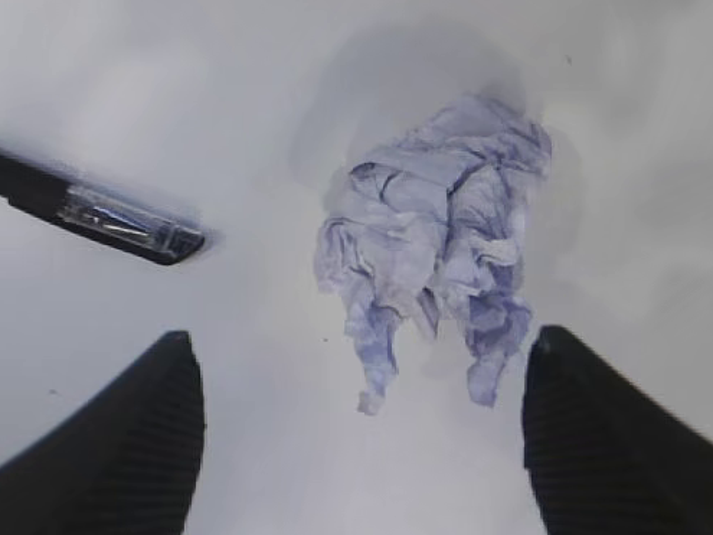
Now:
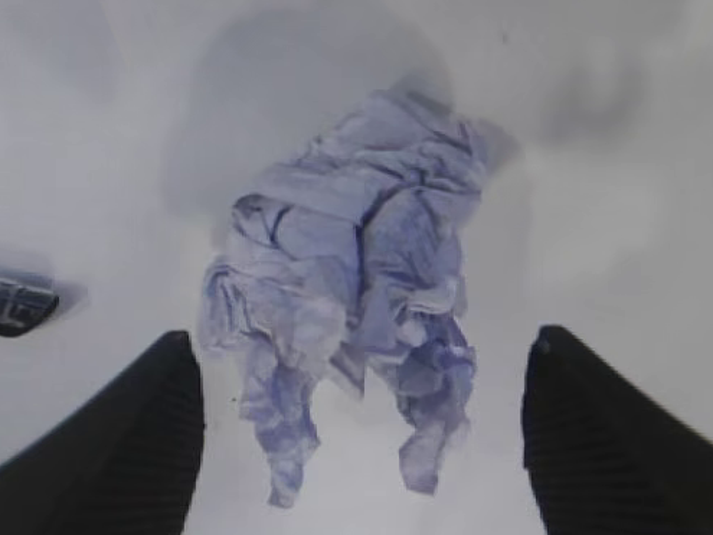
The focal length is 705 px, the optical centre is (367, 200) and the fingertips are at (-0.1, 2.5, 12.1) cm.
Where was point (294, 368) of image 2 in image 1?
[384, 306]
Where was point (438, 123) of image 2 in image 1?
[514, 121]
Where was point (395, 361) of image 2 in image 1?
[473, 292]
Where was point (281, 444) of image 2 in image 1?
[375, 358]
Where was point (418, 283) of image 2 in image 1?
[493, 237]
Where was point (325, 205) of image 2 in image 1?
[425, 172]
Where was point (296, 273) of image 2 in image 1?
[398, 222]
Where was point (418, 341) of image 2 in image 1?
[489, 285]
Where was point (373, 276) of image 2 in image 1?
[458, 229]
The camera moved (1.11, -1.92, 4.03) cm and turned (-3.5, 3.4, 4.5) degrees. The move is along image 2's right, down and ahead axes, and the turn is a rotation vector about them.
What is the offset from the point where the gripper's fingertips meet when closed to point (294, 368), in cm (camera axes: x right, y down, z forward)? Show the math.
In image 1: (384, 306)
Lens distortion: small
With the camera's turn undone = (384, 306) rotated by (3.5, -3.4, -4.5) degrees = (349, 262)
Disparity in y = 262 - 368 = -106 px
Pixels from centre = 262 - 200 = 62 px
Depth = (focal length * move down - pixels from centre * move ahead) / disparity = (705 * (-1.92) - 62 * 4.03) / (-106) = (-1353.6 - 249.86) / (-106) = -1603.46 / (-106) = 15.1 cm
Right of the camera = (x - centre x) * depth / focal length = (294 - 367) * 15.1 / 705 = -1.6 cm
Down from the camera = (y - centre y) * depth / focal length = (368 - 200) * 15.1 / 705 = 3.6 cm
From the fingertips = (right, down, depth) - fingertips = (-1.6, 3.6, 15.1) - (-0.1, 2.5, 12.1) = (-1.5, 1.1, 3.0) cm
Would closing now pinch that exact spot? no
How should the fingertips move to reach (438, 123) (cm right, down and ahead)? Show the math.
In image 1: (514, 121)
Lens distortion: small
With the camera's turn undone = (514, 121) rotated by (3.5, -3.4, -4.5) degrees = (464, 68)
Disparity in y = 68 - 123 = -55 px
Pixels from centre = 68 - 200 = -132 px
Depth = (focal length * move down - pixels from centre * move ahead) / disparity = (705 * (-1.92) - (-132) * 4.03) / (-55) = (-1353.6 - (-531.96)) / (-55) = -821.64 / (-55) = 14.9 cm
Right of the camera = (x - centre x) * depth / focal length = (438 - 367) * 14.9 / 705 = 1.5 cm
Down from the camera = (y - centre y) * depth / focal length = (123 - 200) * 14.9 / 705 = -1.6 cm
From the fingertips = (right, down, depth) - fingertips = (1.5, -1.6, 14.9) - (-0.1, 2.5, 12.1) = (1.6, -4.1, 2.8) cm
Would closing now pinch that exact spot? no
